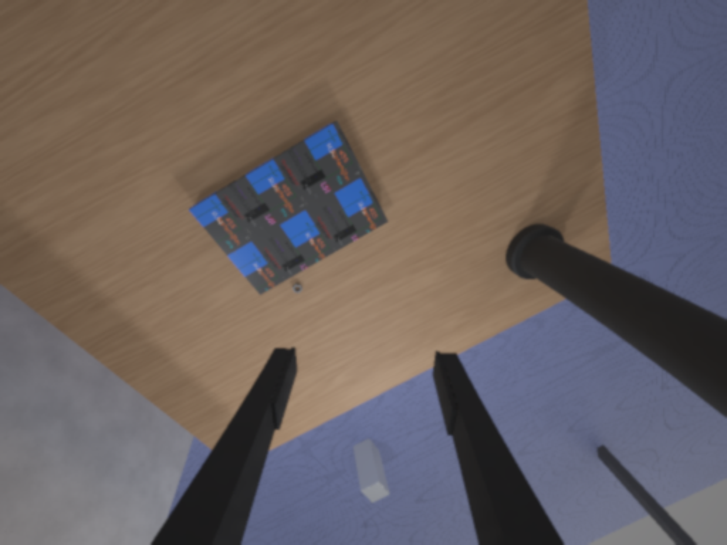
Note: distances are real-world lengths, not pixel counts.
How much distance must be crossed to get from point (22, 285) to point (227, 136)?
0.320 meters

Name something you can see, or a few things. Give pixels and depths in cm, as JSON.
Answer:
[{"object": "book", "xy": [293, 209], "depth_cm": 38.7}]

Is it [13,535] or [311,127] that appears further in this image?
[13,535]

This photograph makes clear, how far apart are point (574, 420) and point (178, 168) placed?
275.8 cm

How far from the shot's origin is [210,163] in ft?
1.221

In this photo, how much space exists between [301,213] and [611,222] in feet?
5.678

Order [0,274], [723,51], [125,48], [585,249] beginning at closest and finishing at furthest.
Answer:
[125,48]
[0,274]
[585,249]
[723,51]

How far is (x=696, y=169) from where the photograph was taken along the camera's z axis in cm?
149.8

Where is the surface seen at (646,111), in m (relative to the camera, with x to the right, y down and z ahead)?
(1.193, -0.679, 1.327)

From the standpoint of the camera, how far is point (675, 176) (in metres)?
1.493

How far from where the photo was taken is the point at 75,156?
1.132 feet

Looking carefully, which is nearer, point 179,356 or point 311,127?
point 311,127

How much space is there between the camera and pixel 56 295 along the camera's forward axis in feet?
1.325

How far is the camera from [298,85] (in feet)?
1.165

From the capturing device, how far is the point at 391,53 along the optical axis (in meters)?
0.358

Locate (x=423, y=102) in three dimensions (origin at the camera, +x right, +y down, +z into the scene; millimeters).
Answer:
(74, -208, 387)

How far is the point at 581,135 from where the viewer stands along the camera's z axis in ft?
1.450

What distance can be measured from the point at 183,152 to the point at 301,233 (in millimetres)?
160
